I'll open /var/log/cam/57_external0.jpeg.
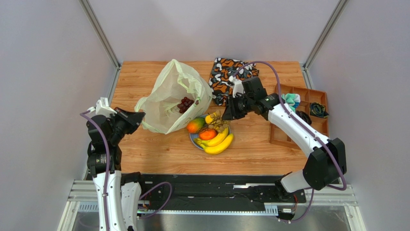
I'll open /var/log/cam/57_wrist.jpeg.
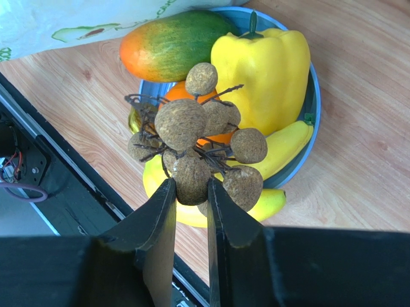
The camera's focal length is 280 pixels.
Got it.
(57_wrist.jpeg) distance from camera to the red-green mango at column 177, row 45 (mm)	249
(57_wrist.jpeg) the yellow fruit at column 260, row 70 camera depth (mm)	207
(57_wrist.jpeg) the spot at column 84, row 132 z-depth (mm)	413
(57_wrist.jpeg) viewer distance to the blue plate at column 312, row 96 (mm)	248
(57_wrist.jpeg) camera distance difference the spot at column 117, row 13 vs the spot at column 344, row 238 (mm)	171
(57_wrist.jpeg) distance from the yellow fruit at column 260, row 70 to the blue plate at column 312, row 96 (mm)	68
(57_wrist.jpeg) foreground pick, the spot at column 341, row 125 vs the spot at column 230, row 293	spot at column 230, row 293
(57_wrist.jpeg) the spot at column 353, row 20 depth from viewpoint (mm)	248
